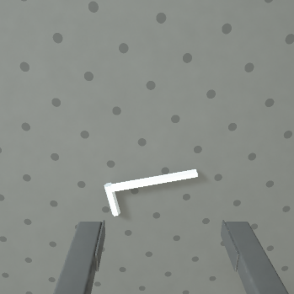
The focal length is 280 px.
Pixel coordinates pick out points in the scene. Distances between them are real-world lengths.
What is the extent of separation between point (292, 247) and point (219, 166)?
9.8 cm

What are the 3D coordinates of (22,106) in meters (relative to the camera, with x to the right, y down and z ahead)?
(-0.078, -0.025, 0.172)

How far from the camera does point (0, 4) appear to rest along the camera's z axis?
0.492 ft

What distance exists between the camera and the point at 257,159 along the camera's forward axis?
18.9 cm

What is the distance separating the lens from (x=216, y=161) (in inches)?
7.45

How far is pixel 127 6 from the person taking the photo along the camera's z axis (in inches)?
5.96

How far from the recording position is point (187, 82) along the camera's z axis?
168 mm

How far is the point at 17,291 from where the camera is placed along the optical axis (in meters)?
0.234

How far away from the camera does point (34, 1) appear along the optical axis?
0.491 feet

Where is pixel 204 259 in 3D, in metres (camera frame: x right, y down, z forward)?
(0.046, 0.091, 0.224)

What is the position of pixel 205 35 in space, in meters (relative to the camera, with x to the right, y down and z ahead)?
(0.033, -0.064, 0.158)

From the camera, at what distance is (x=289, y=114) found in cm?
17.7

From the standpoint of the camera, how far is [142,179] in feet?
0.624
